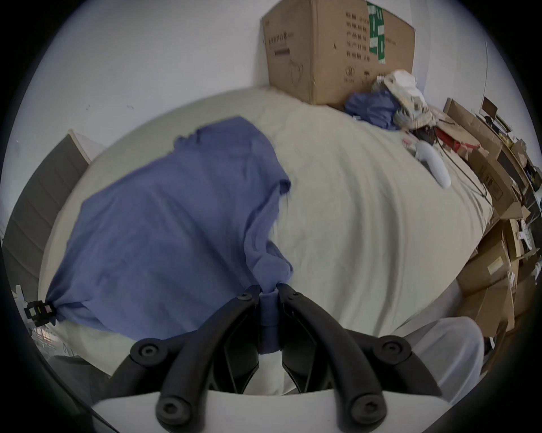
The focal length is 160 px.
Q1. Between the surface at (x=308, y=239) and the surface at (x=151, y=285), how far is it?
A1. 7.8 in

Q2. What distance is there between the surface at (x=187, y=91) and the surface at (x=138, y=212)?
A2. 37.8 in

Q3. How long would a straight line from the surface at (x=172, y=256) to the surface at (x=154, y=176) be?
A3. 7.4 in

